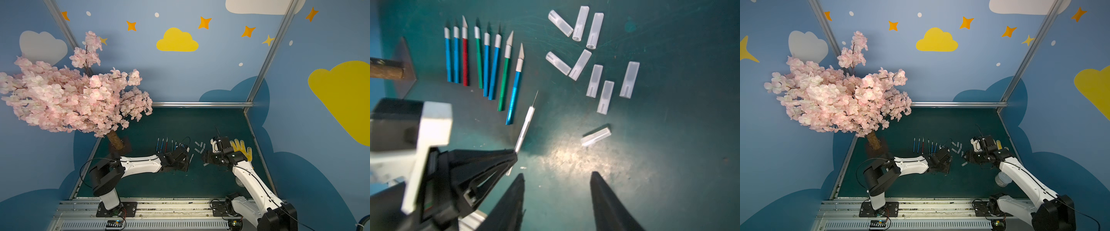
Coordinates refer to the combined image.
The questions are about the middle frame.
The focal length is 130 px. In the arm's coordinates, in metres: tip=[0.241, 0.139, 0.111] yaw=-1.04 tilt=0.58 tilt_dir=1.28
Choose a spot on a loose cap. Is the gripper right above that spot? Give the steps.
Loose cap: at (596, 136)
Where the gripper would land: (585, 142)
Gap right in the picture ~ 0.015 m
Gap up in the picture ~ 0.010 m
Picture right, in the arm's axes = (cos(yaw), sin(yaw)) = (cos(-1.04), sin(-1.04)) = (0.506, -0.862)
Picture up, in the arm's axes = (-sin(yaw), cos(yaw)) = (0.862, 0.506)
Move = gap right * picture right + gap up * picture up = 0.015 * (0.506, -0.862) + 0.010 * (0.862, 0.506) = (0.016, -0.008) m
Goal = tip + move = (0.241, 0.139) + (0.016, -0.008) = (0.257, 0.131) m
Distance to move = sqrt(0.016**2 + (-0.008)**2) = 0.018 m
Lined up (within 0.02 m)? 0.018 < 0.02, so yes
